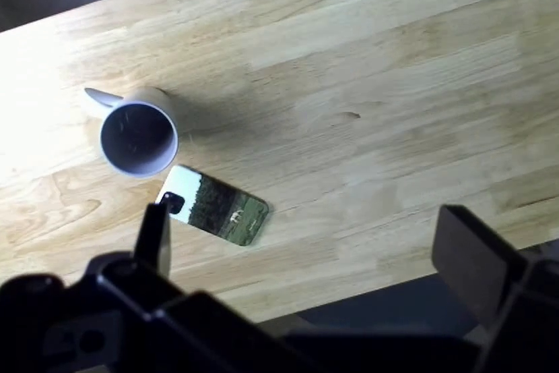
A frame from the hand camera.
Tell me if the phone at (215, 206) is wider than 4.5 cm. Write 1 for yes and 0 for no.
1
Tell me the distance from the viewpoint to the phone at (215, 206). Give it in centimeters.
Maybe 68.6 cm.
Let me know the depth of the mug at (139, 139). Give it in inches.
The depth is 25.2 in.
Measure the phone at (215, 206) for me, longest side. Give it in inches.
Probably 5.9 in.
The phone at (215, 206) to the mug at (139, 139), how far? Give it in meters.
About 0.142 m.
